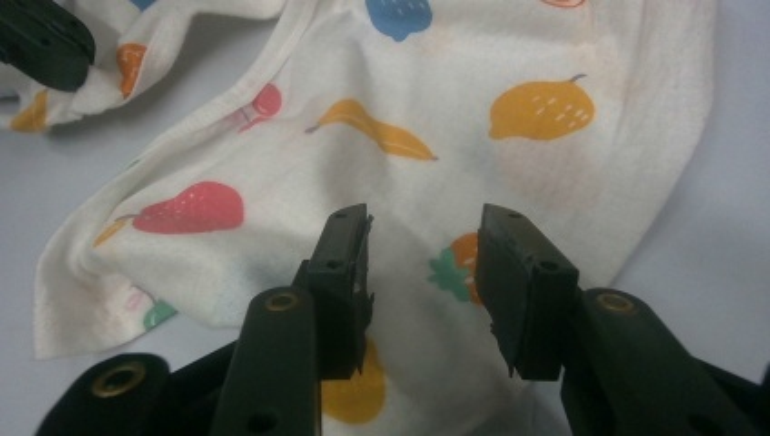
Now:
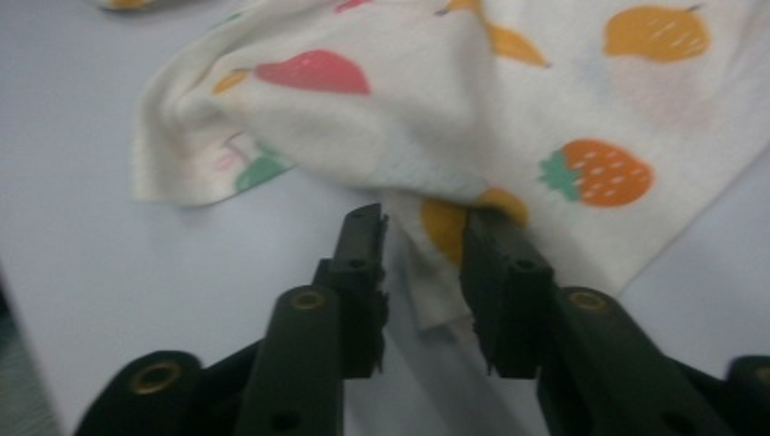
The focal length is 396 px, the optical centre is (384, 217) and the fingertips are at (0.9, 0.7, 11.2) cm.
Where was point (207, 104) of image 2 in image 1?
[95, 256]
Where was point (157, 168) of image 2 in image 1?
[56, 323]
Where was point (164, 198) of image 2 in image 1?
[66, 351]
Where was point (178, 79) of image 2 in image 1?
[79, 234]
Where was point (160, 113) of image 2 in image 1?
[68, 267]
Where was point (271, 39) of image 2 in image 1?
[169, 175]
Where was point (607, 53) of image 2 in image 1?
[493, 137]
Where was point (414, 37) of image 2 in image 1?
[287, 157]
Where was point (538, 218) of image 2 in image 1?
[430, 320]
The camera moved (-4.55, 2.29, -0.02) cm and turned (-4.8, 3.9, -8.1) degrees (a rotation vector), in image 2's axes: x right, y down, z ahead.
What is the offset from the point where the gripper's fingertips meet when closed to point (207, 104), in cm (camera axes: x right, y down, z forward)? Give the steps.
Match in image 1: (95, 256)
Lens distortion: small
Corrected for the turn = (95, 256) rotated by (4.8, -3.9, 8.1) degrees = (51, 179)
Shift in x = 51 - 207 = -156 px
Pixels from centre = 51 - 384 = -333 px
Depth = (focal length * move right - pixels from centre * move ahead) / shift = (396 * (-4.55) - (-333) * (-0.02)) / (-156) = (-1801.8 - 6.66) / (-156) = -1808.46 / (-156) = 11.6 cm
Right of the camera = (x - centre x) * depth / focal length = (207 - 384) * 11.6 / 396 = -5.2 cm
Down from the camera = (y - centre y) * depth / focal length = (104 - 217) * 11.6 / 396 = -3.3 cm
From the fingertips = (right, down, depth) - fingertips = (-5.2, -3.3, 11.6) - (0.9, 0.7, 11.2) = (-6.1, -4.0, 0.4) cm
Would the fingertips close on that exact spot? no
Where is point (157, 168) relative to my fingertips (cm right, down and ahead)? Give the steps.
Match in image 1: (56, 323)
Lens distortion: small
Corrected for the turn = (56, 323) rotated by (4.8, -3.9, 8.1) degrees = (3, 243)
Shift in x = 3 - 157 = -154 px
Pixels from centre = 3 - 384 = -381 px
Depth = (focal length * move right - pixels from centre * move ahead) / shift = (396 * (-4.55) - (-381) * (-0.02)) / (-154) = (-1801.8 - 7.62) / (-154) = -1809.42 / (-154) = 11.7 cm
Right of the camera = (x - centre x) * depth / focal length = (157 - 384) * 11.7 / 396 = -6.7 cm
Down from the camera = (y - centre y) * depth / focal length = (168 - 217) * 11.7 / 396 = -1.4 cm
From the fingertips = (right, down, depth) - fingertips = (-6.7, -1.4, 11.7) - (0.9, 0.7, 11.2) = (-7.6, -2.1, 0.5) cm
Would the fingertips close on that exact spot? no
